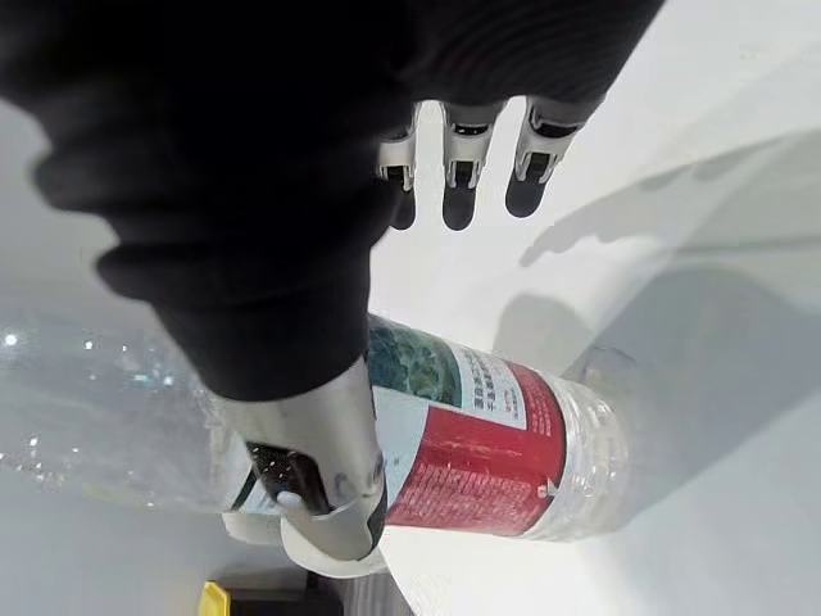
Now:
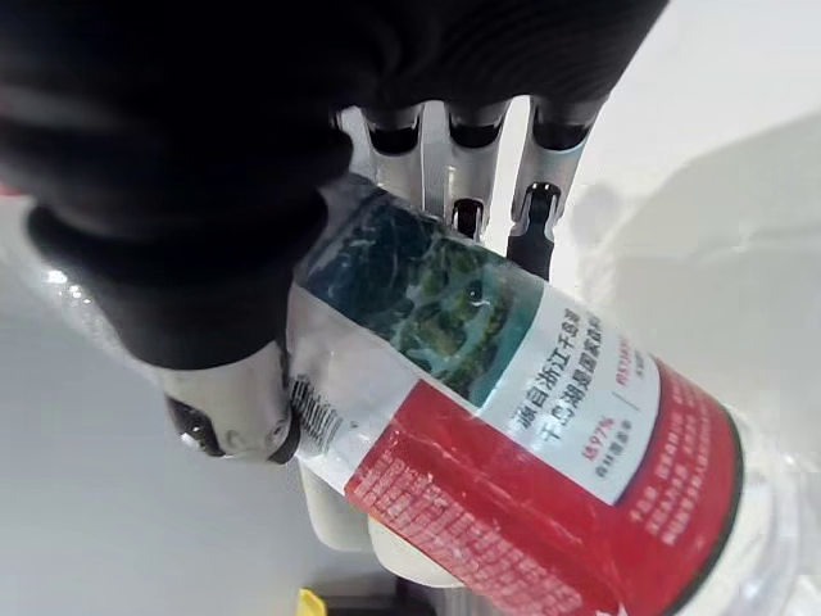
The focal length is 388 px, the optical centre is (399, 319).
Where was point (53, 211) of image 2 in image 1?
on the gripper
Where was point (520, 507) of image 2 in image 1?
moved
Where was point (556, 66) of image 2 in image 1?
on the gripper
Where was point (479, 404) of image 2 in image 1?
moved
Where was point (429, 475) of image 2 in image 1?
moved
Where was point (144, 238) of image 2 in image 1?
on the gripper
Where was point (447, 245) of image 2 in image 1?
moved
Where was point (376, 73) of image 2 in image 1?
on the gripper
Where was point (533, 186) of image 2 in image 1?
on the gripper
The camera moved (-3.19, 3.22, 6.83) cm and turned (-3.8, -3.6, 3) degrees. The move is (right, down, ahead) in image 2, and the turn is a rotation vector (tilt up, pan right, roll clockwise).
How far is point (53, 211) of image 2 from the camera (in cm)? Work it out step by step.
Same point in image 1: it moves with the camera, so can't triangulate
Depth: about 4.7 cm
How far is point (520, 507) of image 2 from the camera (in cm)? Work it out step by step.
Same point in image 1: it moved, so can't triangulate
Depth: about 7.2 cm
